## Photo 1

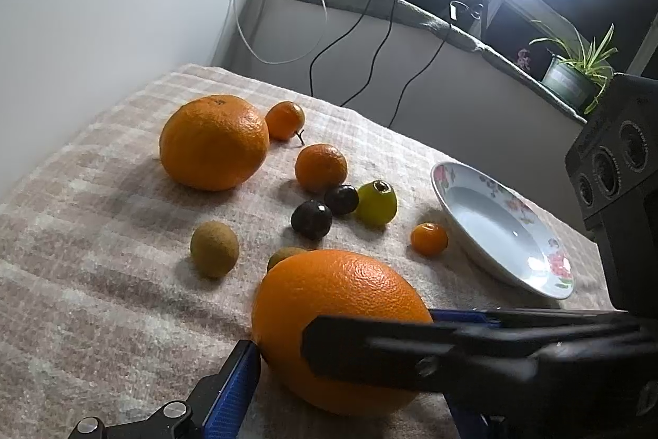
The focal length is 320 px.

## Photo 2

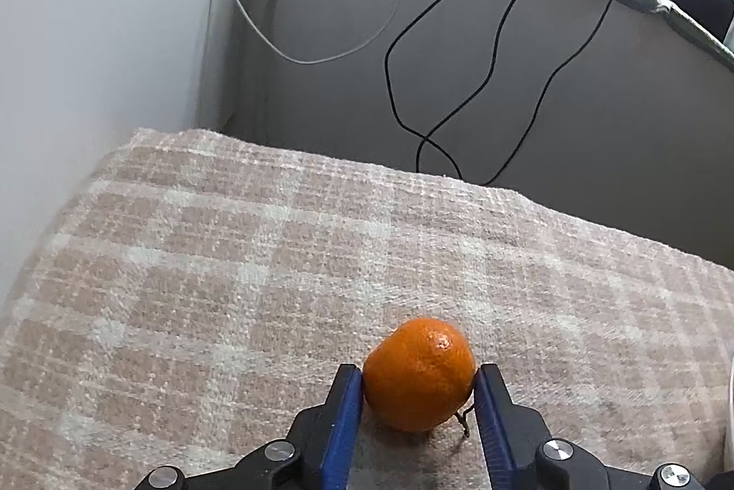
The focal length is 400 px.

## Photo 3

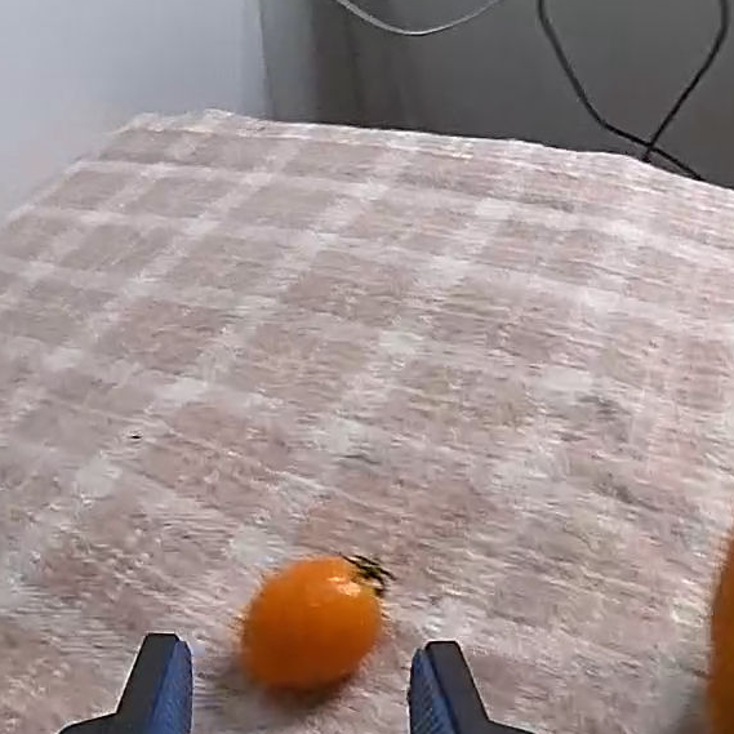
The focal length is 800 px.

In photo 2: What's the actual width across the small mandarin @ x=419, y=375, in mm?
33
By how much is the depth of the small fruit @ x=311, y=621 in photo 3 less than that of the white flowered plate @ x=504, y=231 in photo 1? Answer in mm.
175
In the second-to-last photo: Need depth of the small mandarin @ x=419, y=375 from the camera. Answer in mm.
110
